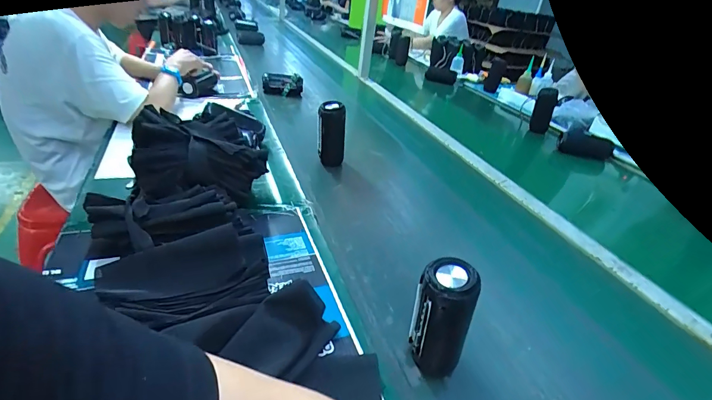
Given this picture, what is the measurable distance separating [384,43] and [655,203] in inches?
49.51

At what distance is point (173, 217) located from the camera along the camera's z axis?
510 mm

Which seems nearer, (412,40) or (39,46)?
(39,46)

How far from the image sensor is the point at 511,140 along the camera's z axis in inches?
62.91

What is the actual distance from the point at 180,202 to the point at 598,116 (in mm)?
1229

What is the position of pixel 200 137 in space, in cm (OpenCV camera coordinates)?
(-26.2, -10.6, 62.3)

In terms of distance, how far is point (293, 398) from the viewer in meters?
0.231

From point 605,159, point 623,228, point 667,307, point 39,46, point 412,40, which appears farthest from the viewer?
point 412,40

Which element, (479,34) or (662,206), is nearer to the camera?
(662,206)

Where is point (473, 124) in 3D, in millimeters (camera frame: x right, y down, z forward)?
(542, -347, 1705)

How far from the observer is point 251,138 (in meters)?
0.791

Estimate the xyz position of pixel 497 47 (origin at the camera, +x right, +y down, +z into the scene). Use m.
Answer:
(0.927, -0.997, 2.417)

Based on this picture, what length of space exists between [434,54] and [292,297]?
1596 millimetres

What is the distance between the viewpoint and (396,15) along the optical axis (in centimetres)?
127.5

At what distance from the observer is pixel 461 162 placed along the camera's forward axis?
0.932m

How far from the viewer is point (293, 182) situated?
2.628ft

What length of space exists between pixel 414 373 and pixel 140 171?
492 millimetres

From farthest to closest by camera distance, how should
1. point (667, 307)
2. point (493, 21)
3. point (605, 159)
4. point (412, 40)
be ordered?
point (493, 21), point (412, 40), point (605, 159), point (667, 307)

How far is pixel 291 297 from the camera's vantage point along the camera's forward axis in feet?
1.475

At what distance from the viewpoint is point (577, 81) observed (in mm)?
1514

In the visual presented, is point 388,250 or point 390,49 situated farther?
point 390,49

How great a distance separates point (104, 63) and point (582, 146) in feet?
4.188

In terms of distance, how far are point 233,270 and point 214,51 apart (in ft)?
2.958
